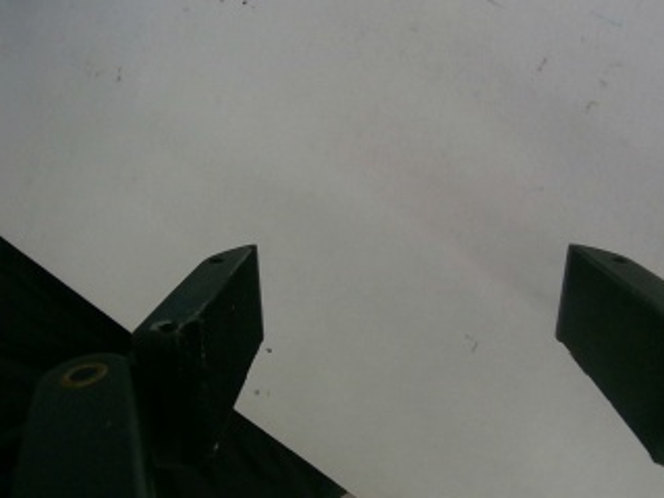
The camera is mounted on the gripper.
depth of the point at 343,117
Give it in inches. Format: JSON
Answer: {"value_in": 8.5}
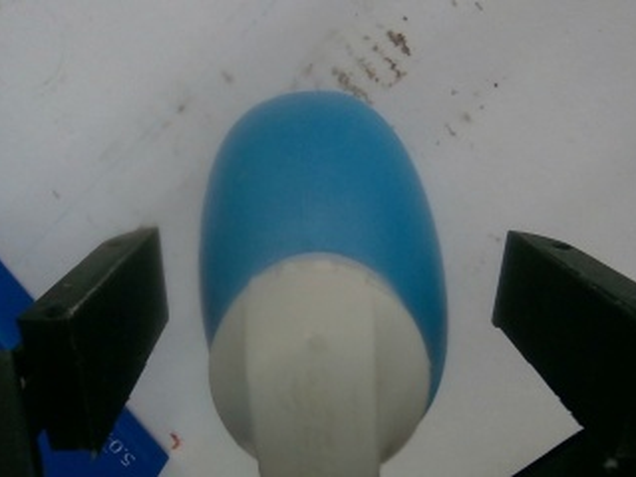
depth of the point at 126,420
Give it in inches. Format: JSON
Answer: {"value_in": 10.2}
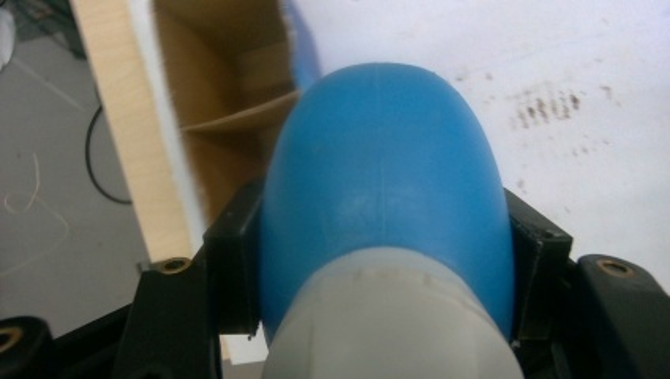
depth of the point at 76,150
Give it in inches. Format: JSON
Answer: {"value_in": 46.8}
